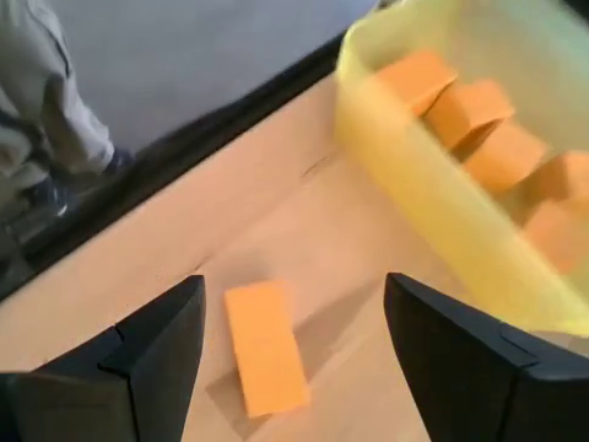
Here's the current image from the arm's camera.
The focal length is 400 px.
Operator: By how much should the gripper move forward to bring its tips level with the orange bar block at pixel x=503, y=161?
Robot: 13.3 cm
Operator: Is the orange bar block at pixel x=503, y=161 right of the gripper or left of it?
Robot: Right
